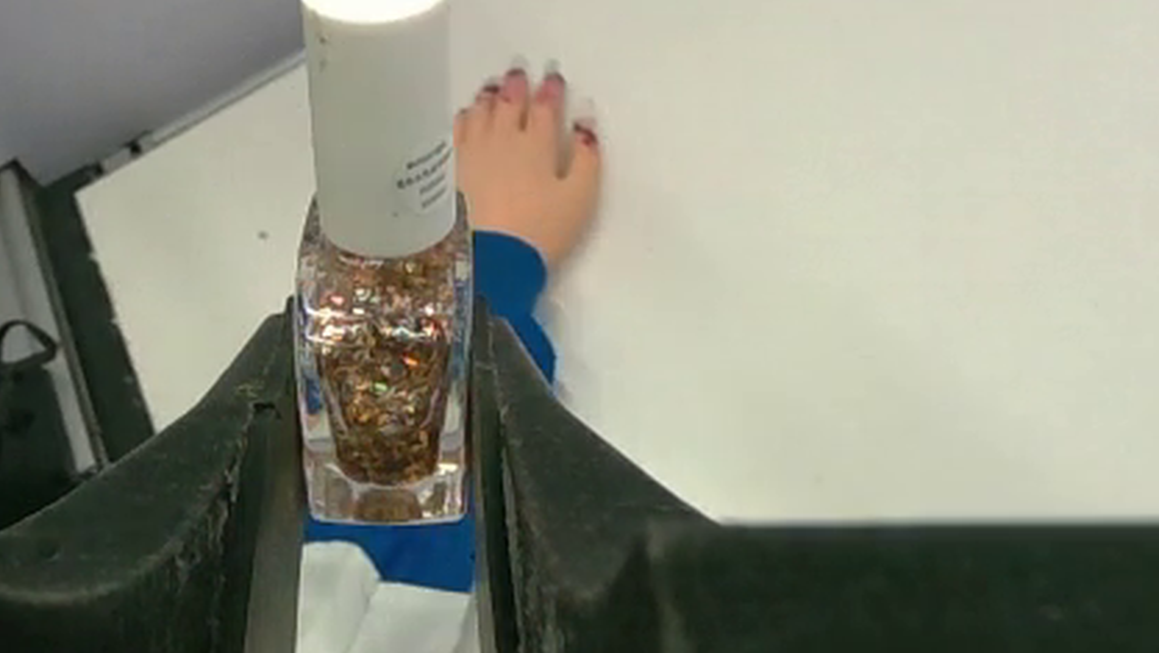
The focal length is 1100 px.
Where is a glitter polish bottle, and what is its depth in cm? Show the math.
Position in the image: (384, 276)
Edges: (304, 238), (468, 238)
Apparent span = 468 - 304 = 164 px
Real span ~ 1.9 cm
Depth = focal length * real span / apparent span = 1100 * 1.9 / 164 = 12.7 cm
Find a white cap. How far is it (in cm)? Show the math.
Position in the image: (371, 9)
Edges: (313, 109), (449, 104)
Apparent span = sqrt((449 - 313)**2 + (109 - 104)**2) = 136 px
Real span ~ 1.4 cm
Depth = focal length * real span / apparent span = 1100 * 1.4 / 136 = 11.3 cm
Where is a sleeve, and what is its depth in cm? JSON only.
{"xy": [384, 587], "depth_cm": 42.6}
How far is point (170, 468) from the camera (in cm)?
9.4
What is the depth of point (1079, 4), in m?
0.584
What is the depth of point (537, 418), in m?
0.107
